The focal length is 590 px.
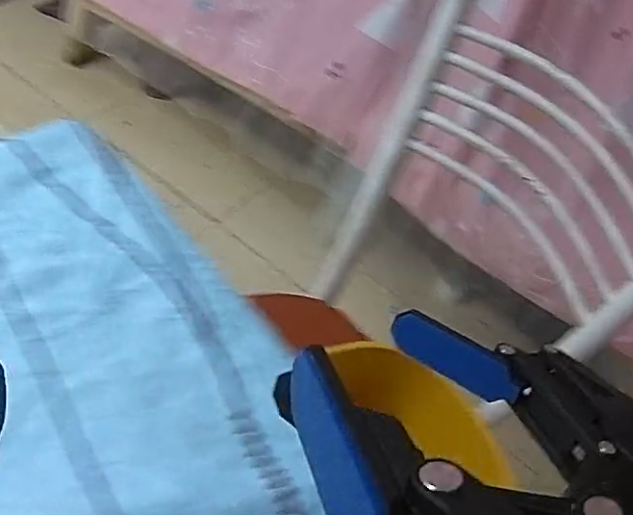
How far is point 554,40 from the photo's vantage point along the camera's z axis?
43.86 inches

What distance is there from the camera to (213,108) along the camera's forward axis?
163.0cm

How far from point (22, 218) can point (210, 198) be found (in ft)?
3.91

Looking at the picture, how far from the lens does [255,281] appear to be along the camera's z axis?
135.4 cm

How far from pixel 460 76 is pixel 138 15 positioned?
0.87 meters

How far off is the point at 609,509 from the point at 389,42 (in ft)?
4.05

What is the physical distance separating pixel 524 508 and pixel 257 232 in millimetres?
1392

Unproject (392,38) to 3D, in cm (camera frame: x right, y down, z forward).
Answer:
(18.2, -45.7, 120.2)

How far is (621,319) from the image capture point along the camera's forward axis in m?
0.53

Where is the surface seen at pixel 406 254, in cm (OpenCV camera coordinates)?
(23.7, -0.5, 153.5)

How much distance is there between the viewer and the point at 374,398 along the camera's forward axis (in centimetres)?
52.3

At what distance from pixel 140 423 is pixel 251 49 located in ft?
4.11

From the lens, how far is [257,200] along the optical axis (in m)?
1.53

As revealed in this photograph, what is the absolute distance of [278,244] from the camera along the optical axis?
1.46 meters

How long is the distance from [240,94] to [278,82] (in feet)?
0.44

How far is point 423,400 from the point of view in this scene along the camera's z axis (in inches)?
19.77

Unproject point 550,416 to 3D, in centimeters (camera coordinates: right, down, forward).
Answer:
(9.0, 5.8, 20.4)

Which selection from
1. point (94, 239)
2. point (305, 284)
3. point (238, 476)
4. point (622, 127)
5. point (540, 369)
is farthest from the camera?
point (305, 284)

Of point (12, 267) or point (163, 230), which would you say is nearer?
point (12, 267)

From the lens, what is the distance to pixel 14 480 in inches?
8.34

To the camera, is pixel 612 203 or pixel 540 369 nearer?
pixel 540 369

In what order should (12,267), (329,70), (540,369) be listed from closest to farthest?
(540,369), (12,267), (329,70)

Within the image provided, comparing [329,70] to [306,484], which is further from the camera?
[329,70]
